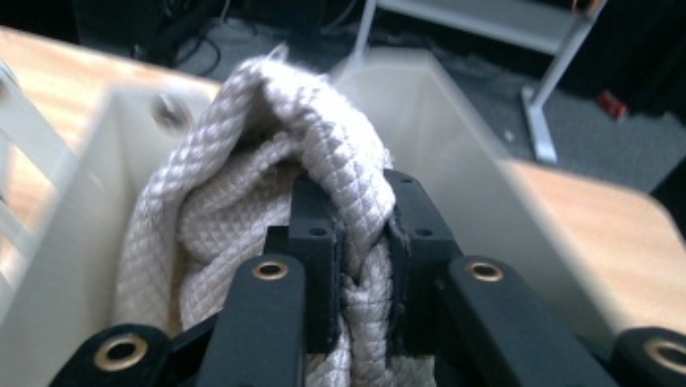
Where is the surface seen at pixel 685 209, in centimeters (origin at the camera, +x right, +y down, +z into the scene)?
(81.2, 3.7, 106.0)

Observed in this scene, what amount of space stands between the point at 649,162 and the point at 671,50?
0.449m

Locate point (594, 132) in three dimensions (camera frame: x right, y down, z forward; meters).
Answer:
(0.954, -0.232, 1.673)

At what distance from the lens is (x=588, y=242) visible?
32.7 centimetres

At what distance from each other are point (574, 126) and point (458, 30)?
62.2 cm

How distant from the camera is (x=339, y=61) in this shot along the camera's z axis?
5.628 feet

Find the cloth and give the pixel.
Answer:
(236, 230)

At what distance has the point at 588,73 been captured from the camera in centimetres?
179.1

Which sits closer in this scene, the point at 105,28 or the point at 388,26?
the point at 105,28

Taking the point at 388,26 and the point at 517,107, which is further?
the point at 388,26

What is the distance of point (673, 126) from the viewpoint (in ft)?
6.003

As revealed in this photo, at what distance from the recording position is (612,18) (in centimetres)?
164.1

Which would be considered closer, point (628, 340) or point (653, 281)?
point (628, 340)

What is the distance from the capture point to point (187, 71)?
1.475 meters

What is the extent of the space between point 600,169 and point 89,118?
160.1 cm

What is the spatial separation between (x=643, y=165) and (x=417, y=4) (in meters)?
0.992

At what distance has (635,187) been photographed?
1.470 m

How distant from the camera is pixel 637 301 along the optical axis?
29.6 cm
